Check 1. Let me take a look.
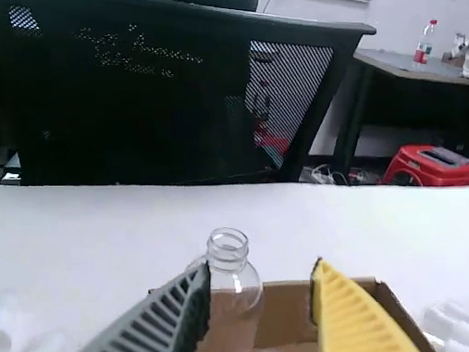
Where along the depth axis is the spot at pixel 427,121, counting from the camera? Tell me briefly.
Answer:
Looks like 206.4 cm.
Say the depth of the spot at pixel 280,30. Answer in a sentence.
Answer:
The depth is 50.8 cm.
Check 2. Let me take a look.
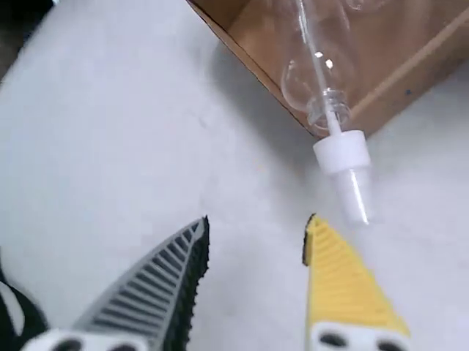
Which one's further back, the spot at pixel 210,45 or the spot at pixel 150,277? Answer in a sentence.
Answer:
The farther one is the spot at pixel 210,45.
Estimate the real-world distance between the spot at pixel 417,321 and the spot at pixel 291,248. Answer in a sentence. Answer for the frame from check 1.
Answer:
That's roughly 10.8 cm.
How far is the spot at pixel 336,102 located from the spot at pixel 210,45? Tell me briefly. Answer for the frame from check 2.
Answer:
Estimated: 14.6 cm.
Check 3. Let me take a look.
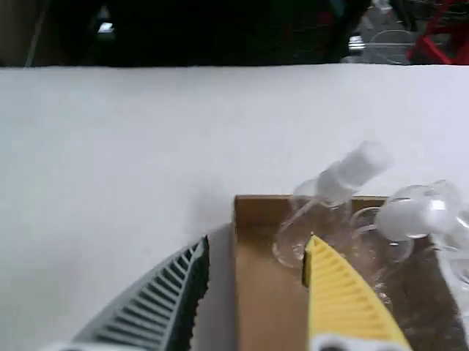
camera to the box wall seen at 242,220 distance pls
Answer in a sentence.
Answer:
That's 26.5 cm.
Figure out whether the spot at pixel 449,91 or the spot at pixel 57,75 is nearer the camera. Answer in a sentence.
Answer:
The spot at pixel 57,75 is closer.
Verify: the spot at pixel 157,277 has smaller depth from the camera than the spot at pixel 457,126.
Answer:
yes
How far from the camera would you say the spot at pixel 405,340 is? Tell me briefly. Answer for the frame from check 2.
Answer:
Approximately 7.3 cm.
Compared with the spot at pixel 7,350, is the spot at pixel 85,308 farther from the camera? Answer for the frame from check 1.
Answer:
yes
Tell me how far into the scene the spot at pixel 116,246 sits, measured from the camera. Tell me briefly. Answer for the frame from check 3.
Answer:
Roughly 25.8 cm.
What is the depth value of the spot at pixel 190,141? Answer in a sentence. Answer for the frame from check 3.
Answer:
The camera is 30.6 cm from the spot at pixel 190,141.
